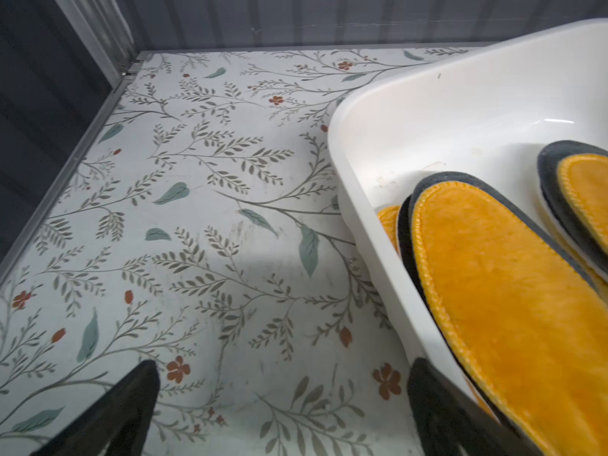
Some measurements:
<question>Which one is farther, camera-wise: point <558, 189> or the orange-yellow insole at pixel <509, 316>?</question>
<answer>point <558, 189></answer>
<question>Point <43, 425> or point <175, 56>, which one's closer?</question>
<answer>point <43, 425></answer>
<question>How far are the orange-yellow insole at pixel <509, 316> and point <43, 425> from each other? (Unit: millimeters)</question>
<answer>about 268 millimeters</answer>
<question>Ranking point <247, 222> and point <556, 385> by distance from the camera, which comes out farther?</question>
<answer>point <247, 222></answer>
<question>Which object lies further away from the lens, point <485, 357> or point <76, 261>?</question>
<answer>point <76, 261></answer>
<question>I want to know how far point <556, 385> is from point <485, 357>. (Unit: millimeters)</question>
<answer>about 29 millimeters</answer>
